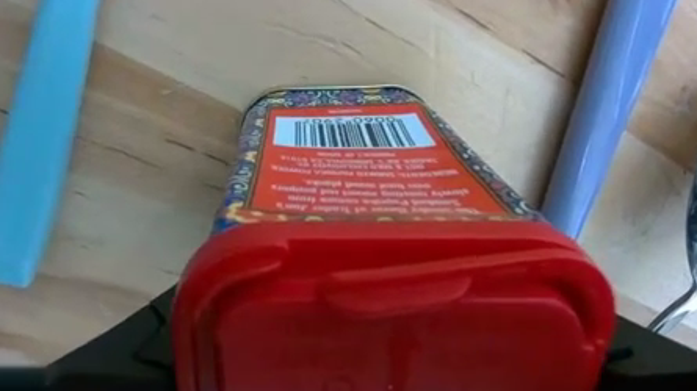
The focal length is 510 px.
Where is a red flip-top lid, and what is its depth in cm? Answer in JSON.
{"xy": [371, 335], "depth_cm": 5.3}
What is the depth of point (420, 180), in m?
0.069
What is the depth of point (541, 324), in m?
0.054
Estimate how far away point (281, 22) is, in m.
0.120
